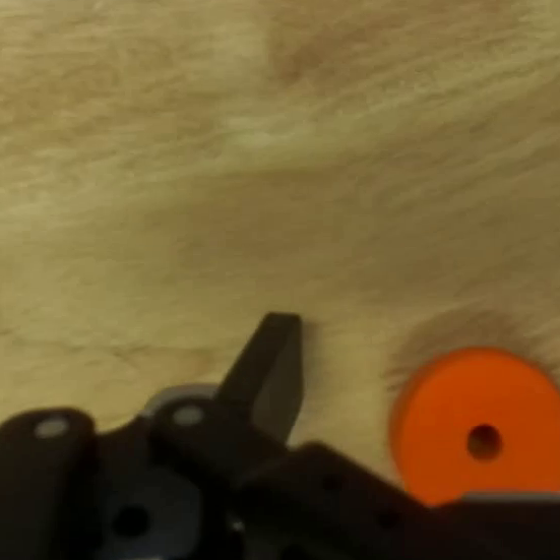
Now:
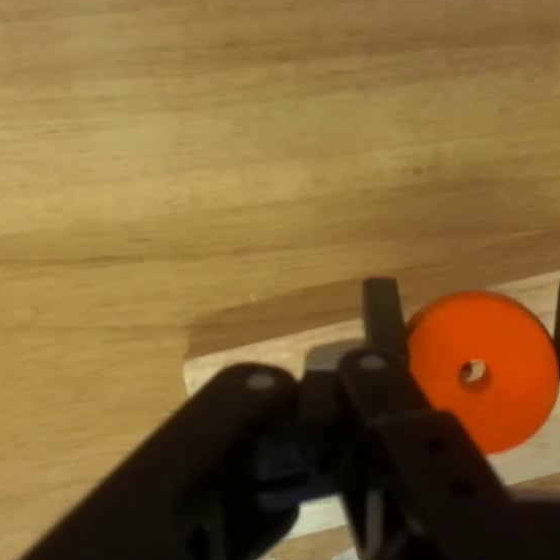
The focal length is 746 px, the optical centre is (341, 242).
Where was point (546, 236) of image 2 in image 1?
out of view
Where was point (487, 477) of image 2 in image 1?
on the gripper
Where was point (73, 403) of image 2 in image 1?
out of view
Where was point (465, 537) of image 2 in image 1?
on the gripper
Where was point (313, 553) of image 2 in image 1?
out of view
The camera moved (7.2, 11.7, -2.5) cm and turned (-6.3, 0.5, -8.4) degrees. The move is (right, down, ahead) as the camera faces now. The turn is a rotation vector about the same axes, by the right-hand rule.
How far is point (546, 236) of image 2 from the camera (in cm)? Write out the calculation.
In image 1: out of view, so can't triangulate
Depth ≈ 20.7 cm
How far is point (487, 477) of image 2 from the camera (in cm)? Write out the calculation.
In image 1: it moves with the camera, so can't triangulate
Depth ≈ 9.1 cm
